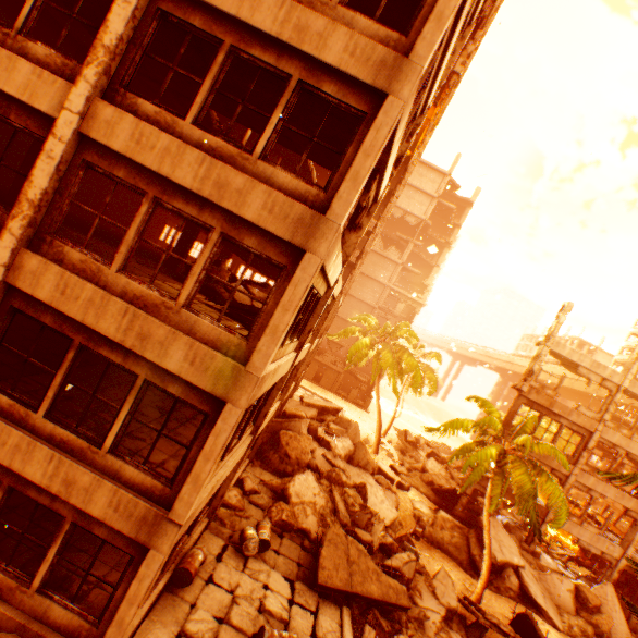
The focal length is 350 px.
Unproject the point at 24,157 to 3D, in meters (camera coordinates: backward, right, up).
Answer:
(-15.83, -12.92, 7.07)

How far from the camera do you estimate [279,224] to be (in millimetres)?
6143

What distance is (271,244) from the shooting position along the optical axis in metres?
6.28

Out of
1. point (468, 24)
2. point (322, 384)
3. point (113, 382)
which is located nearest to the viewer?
point (113, 382)

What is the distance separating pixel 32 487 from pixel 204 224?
585cm

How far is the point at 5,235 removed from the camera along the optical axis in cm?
641

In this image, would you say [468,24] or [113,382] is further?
[468,24]

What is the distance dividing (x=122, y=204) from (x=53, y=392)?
64.1 ft

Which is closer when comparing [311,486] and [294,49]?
[294,49]

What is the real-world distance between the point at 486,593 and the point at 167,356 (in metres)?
19.3

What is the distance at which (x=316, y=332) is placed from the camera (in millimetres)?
16026

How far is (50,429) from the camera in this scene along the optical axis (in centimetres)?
652

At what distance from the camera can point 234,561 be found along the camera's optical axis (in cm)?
1049

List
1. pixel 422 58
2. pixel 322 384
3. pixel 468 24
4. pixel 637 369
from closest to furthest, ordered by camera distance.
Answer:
pixel 422 58 < pixel 468 24 < pixel 637 369 < pixel 322 384

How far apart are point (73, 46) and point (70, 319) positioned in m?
11.8

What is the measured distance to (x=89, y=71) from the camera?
6.34 metres

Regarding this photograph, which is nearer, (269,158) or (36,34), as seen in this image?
(36,34)

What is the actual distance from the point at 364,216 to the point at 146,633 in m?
11.7

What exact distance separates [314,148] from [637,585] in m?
30.3

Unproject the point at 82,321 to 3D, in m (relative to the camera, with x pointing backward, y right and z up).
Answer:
(-6.37, -4.25, -0.06)

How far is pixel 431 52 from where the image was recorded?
19.8ft

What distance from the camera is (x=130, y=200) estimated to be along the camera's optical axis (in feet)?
75.2

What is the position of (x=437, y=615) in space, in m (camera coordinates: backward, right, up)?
(-12.73, 4.47, -11.22)
